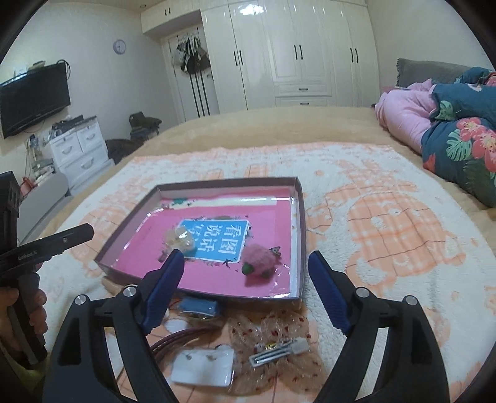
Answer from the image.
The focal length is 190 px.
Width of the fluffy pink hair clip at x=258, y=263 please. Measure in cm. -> 3.5 cm.
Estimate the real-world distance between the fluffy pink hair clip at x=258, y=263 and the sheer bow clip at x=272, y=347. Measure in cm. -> 9.6 cm.
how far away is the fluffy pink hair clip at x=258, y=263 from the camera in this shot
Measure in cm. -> 20.2 cm.
